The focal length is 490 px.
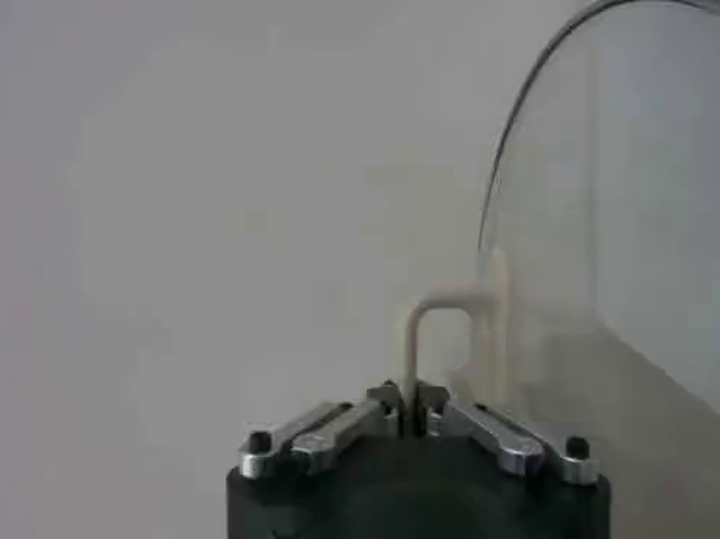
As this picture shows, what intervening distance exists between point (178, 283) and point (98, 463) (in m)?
0.238

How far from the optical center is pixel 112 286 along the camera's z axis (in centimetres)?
52.9

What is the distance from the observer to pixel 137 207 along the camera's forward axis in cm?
51.3

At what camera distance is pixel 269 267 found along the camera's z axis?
486mm

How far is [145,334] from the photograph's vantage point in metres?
0.529

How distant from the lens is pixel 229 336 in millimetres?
506

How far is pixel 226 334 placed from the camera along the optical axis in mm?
506

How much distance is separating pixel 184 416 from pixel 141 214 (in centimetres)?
22.0

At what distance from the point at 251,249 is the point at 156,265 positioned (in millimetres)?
109

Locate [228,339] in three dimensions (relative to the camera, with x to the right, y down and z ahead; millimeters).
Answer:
(-136, 72, 507)

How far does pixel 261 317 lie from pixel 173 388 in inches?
5.27

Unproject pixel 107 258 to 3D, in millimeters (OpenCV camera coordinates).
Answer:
(-267, -12, 527)

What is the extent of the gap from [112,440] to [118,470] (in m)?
0.037

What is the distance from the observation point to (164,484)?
54.6 centimetres

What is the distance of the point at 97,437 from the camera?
0.556 metres

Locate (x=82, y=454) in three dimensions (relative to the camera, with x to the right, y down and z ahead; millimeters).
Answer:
(-315, 212, 563)

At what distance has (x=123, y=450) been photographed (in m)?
0.551

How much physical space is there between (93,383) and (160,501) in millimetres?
153
